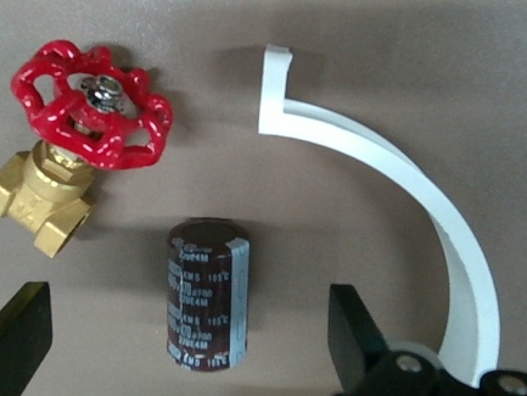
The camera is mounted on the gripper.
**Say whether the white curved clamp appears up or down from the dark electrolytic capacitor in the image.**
down

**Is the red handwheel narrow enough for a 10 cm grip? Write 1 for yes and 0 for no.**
1

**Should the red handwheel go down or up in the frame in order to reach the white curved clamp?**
down

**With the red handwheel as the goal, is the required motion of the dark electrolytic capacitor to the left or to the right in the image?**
left

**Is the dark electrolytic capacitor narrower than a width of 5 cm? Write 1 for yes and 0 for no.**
1

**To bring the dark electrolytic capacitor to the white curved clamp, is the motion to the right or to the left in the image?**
right

